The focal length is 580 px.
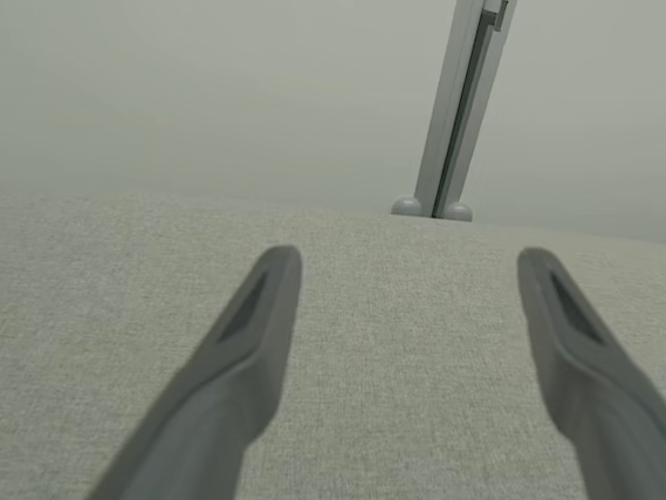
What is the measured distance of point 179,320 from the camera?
0.309 m

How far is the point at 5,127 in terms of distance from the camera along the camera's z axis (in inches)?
27.16

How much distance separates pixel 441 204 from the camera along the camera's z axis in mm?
753

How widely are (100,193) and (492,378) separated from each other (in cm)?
30.3

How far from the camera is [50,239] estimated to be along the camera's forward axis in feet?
1.208

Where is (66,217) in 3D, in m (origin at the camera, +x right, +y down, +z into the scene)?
(-0.168, -0.021, 0.396)

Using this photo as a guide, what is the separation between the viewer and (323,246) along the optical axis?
0.390 meters

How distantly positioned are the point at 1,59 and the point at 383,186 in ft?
1.423

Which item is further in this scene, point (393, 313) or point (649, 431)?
point (393, 313)

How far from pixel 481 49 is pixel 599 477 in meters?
0.647

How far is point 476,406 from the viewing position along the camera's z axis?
27.1 centimetres

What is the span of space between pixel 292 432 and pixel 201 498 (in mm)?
188

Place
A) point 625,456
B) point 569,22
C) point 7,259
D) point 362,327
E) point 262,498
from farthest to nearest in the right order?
point 569,22 → point 7,259 → point 362,327 → point 262,498 → point 625,456

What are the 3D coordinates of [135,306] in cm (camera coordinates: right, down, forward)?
(-10.0, 2.9, 31.7)

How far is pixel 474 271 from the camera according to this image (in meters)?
0.380

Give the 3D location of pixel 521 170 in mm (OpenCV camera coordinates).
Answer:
(244, -103, 718)

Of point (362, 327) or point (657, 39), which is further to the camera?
point (657, 39)

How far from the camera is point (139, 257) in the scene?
14.09 inches

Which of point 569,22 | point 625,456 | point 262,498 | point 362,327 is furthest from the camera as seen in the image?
point 569,22

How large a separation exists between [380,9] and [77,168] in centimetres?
39.5

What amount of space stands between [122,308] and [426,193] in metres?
0.491

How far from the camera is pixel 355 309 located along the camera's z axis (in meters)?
0.327

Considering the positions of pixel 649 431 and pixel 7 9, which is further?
pixel 7 9
